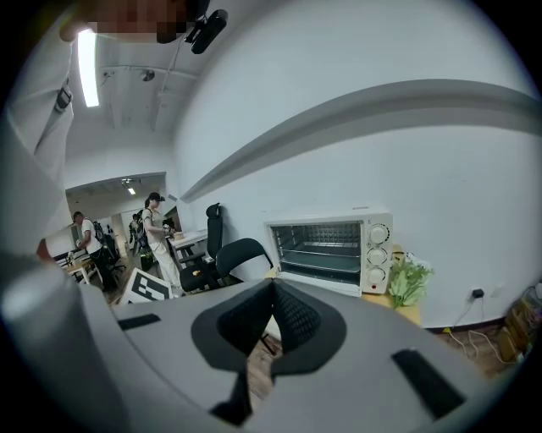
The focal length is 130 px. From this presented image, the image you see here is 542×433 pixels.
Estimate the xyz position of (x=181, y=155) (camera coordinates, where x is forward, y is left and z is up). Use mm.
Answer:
(1893, 1635, 1078)

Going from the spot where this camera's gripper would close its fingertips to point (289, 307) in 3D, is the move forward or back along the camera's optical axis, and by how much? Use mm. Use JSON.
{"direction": "back", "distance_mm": 27}

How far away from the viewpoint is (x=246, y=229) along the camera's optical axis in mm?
1274

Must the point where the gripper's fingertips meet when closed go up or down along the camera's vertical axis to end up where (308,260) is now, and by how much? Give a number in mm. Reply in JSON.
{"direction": "down", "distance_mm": 129}

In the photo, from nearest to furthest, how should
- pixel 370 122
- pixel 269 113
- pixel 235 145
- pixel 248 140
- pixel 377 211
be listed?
pixel 377 211 < pixel 370 122 < pixel 269 113 < pixel 248 140 < pixel 235 145

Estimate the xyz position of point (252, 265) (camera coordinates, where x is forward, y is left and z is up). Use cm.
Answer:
(135.9, 22.1, -55.8)

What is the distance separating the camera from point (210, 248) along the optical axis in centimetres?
145.0

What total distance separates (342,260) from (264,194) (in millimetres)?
745

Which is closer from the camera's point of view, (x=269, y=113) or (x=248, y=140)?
(x=269, y=113)

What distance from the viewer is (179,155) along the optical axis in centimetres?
201.6

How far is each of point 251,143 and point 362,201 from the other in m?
0.777

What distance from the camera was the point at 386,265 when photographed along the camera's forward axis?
0.863 ft

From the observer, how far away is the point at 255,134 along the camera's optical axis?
29.38 inches

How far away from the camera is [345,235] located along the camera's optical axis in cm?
55.7

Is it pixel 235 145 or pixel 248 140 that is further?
pixel 235 145

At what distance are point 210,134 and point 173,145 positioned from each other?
7.127ft

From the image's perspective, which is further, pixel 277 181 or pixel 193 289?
pixel 193 289

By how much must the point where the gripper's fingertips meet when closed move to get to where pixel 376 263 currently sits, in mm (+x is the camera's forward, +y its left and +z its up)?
(165, -280, -75)

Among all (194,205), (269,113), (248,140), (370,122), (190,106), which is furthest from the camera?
(194,205)

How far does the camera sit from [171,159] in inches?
93.86

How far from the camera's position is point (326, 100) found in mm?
444

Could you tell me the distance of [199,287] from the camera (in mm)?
1201

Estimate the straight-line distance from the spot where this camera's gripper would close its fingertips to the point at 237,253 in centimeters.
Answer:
98.2

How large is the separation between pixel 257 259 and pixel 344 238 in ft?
3.043

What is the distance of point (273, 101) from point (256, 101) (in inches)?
6.53

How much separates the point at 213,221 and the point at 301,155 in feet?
3.992

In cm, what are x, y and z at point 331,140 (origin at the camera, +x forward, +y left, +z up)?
(62.0, -32.8, 41.6)
